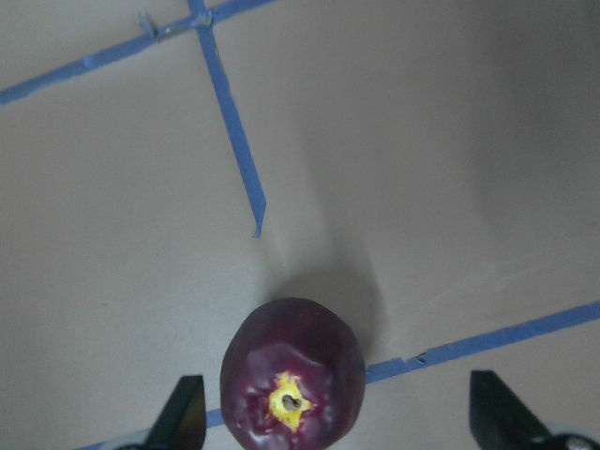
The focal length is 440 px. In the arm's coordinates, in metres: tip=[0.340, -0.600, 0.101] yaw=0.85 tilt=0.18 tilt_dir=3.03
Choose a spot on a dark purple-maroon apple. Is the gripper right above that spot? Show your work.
Dark purple-maroon apple: pixel (292, 370)
Going straight down, the gripper lands at: (338, 346)
Offset right in the picture ≈ -0.021 m
Offset up in the picture ≈ -0.009 m
Picture right, in the arm's axes = (cos(yaw), sin(yaw)) = (cos(0.85), sin(0.85)) = (0.660, 0.751)
Picture up, in the arm's axes = (-sin(yaw), cos(yaw)) = (-0.751, 0.660)
Move = offset right × picture right + offset up × picture up = -0.021 × (0.660, 0.751) + (-0.009) × (-0.751, 0.660) = (-0.007, -0.022) m
Target = tip + move = (0.340, -0.600) + (-0.007, -0.022) = (0.333, -0.622) m
Length of the move = √((-0.007)² + (-0.022)²) = 0.023 m
Lined up (within 0.02 m)? 0.023 ≥ 0.02, so no
